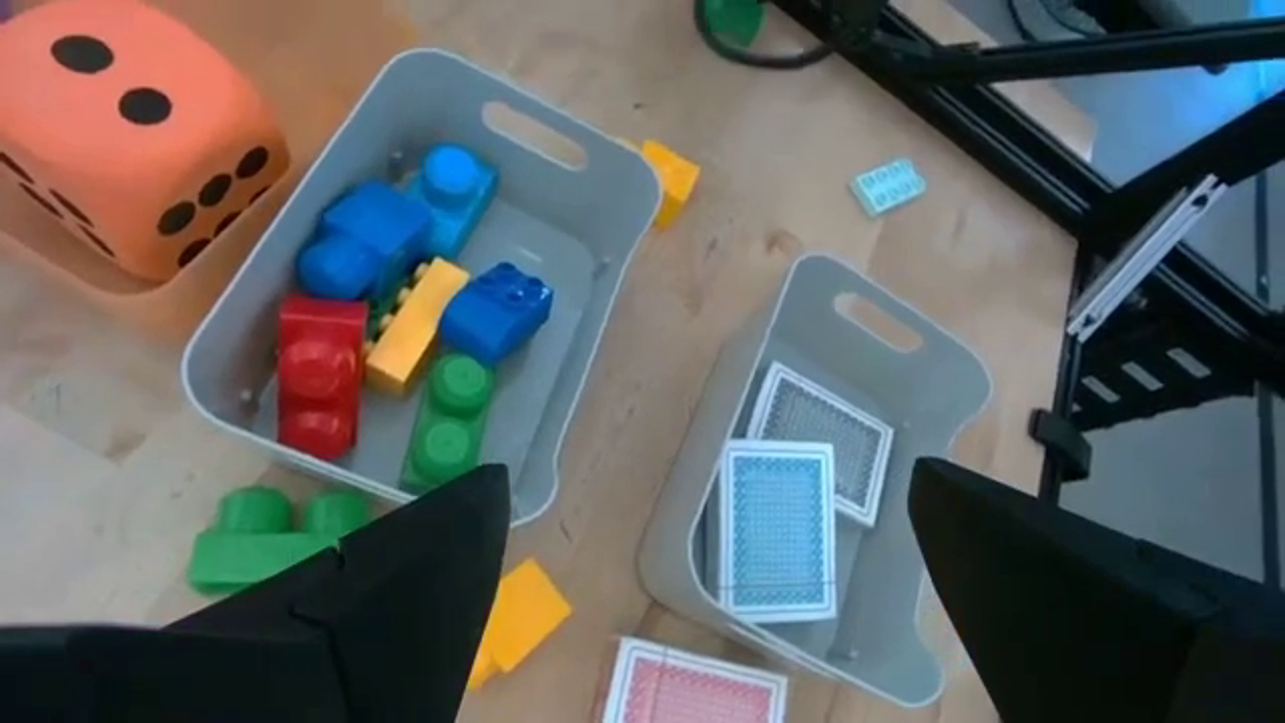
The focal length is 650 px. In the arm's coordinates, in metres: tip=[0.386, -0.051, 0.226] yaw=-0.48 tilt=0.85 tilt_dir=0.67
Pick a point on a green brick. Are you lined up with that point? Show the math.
Green brick: pixel (264, 531)
Going straight down, the gripper lands at: (467, 589)
Gap right in the image ≈ -0.086 m
Gap up in the image ≈ 0.017 m
Image right, in the arm's axes = (cos(yaw), sin(yaw)) = (cos(-0.48), sin(-0.48)) = (0.887, -0.462)
Image up, in the arm's axes = (-sin(yaw), cos(yaw)) = (0.462, 0.887)
Move = gap right × image right + gap up × image up = -0.086 × (0.887, -0.462) + 0.017 × (0.462, 0.887) = (-0.068, 0.055) m
Goal = tip + move = (0.386, -0.051) + (-0.068, 0.055) = (0.318, 0.004) m
Length of the move = √((-0.068)² + 0.055²) = 0.087 m
Lined up (within 0.02 m)? 0.087 ≥ 0.02, so no
